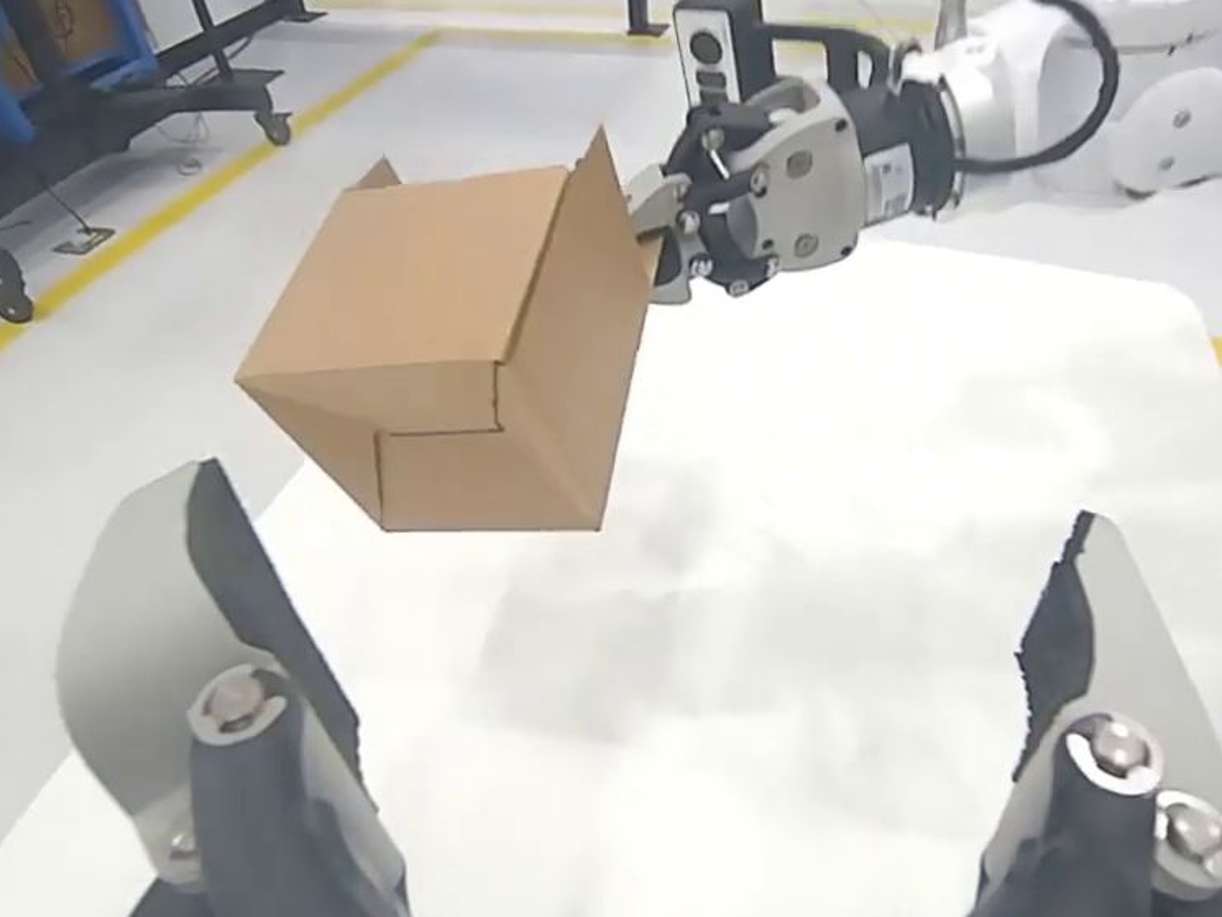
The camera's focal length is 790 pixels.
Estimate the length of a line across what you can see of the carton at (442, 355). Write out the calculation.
Actual size ≈ 10.6 cm
Edges: (441, 181), (444, 529)
Size in the image = √((444 − 441)² + (529 − 181)²) = 348 px
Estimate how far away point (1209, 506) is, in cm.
47.6
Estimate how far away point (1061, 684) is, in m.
0.10
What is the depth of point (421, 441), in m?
0.22
